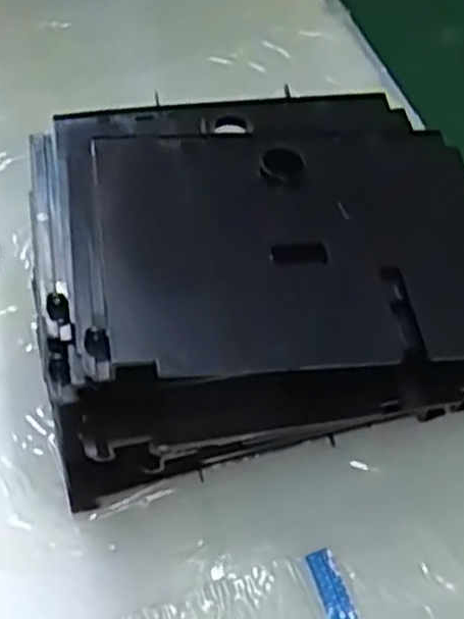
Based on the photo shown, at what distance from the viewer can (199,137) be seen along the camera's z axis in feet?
1.190

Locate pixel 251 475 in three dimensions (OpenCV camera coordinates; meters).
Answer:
(0.009, 0.079, 0.374)

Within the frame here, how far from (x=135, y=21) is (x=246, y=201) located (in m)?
0.302

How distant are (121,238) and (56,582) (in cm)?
15.7

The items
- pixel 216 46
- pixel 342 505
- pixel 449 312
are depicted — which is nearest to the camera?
pixel 449 312

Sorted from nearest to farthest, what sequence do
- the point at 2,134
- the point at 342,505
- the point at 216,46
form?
the point at 342,505, the point at 2,134, the point at 216,46

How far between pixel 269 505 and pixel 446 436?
9.3cm

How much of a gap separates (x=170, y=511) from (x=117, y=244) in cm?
12.9

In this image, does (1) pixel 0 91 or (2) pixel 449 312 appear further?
(1) pixel 0 91

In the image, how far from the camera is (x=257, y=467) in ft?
1.229

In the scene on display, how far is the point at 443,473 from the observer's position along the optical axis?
0.377 meters

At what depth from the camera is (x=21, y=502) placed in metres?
0.372

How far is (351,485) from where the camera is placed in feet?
1.214

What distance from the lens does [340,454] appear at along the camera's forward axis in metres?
0.375

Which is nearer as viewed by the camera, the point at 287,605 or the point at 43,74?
the point at 287,605

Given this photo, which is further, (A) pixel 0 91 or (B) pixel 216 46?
(B) pixel 216 46

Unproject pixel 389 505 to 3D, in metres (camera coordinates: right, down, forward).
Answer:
(0.073, 0.091, 0.366)

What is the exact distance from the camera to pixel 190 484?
1.225 ft

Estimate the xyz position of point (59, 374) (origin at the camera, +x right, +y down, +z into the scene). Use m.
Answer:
(-0.071, 0.027, 0.323)

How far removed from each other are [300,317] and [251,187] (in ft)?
0.222

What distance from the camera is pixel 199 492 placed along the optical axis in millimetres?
372

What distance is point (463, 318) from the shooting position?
32.4 cm

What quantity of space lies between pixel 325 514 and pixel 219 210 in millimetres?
147
